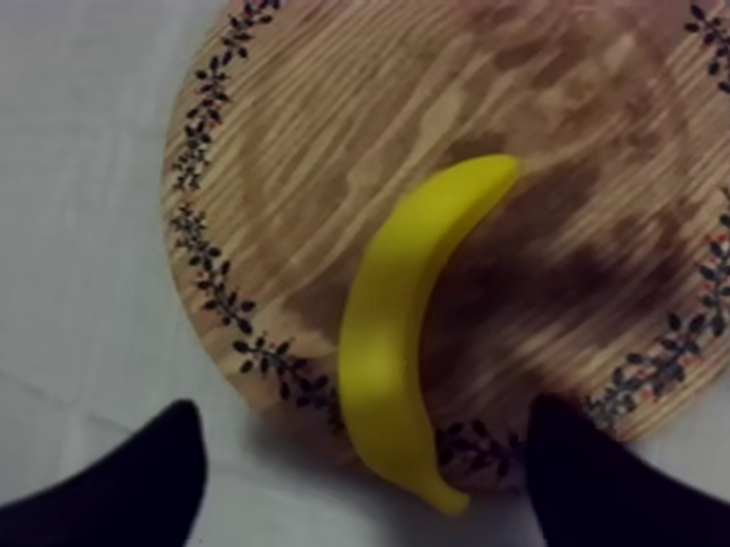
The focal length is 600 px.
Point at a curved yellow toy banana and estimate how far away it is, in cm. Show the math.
Location: (393, 322)
Edges: (394, 482), (442, 170)
Size in pixels = sqrt((442 - 394)^2 + (482 - 170)^2) = 316 px
Real size: about 12.5 cm
Depth = focal length * real size / size in pixels = 600 * 12.5 / 316 = 23.7 cm
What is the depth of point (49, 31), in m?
0.357
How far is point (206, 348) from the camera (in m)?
0.277
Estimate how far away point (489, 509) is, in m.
0.245
